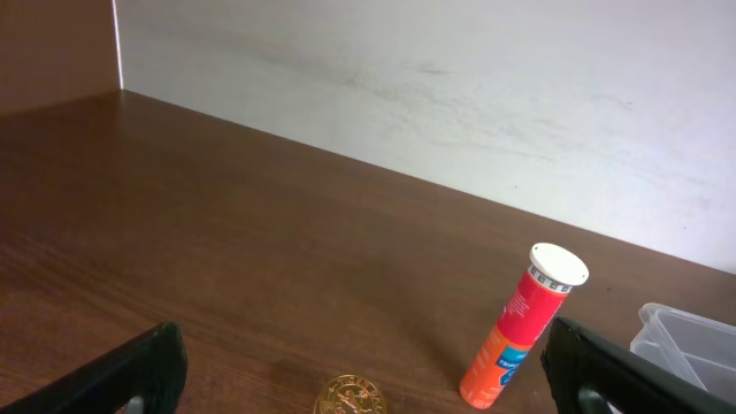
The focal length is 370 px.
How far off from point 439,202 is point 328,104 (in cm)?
23.9

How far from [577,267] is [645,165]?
0.451 meters

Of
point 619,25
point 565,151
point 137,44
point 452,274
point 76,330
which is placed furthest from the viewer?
point 137,44

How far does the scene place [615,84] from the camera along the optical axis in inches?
20.04

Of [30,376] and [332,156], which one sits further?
[332,156]

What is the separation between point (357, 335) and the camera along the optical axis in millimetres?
315

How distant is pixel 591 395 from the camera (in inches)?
3.15

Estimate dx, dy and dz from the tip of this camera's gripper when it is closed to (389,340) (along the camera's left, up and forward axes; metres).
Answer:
(-0.018, -0.079, 0.221)

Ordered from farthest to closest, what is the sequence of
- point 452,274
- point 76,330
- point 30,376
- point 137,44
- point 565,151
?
point 137,44 > point 565,151 > point 452,274 > point 76,330 > point 30,376

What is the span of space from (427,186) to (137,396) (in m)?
0.555

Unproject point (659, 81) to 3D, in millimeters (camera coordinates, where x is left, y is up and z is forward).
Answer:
(-390, 170, 497)

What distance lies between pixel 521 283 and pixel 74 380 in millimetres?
213

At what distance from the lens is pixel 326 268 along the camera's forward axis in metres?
0.380

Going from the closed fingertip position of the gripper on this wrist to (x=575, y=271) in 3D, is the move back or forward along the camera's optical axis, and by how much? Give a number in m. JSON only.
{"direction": "forward", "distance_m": 0.115}

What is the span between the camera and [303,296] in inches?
13.37

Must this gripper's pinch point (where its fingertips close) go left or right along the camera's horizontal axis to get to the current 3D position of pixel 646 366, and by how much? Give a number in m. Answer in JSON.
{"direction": "right", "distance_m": 0.052}

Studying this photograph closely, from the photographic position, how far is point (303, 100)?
2.003 ft

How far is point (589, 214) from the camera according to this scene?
1.958 feet

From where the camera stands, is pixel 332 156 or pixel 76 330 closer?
pixel 76 330

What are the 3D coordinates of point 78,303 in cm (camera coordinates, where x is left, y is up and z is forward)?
(22.1, -7.3, 28.1)

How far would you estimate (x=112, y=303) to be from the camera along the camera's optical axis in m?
0.287

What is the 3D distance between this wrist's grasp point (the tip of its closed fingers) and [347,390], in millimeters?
196

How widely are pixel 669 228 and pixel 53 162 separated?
2.816 ft

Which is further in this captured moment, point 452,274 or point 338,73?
point 338,73

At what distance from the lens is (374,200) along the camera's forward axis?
528mm

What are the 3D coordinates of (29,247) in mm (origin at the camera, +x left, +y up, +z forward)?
(291, -34, 316)

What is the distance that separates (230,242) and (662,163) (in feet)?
1.974
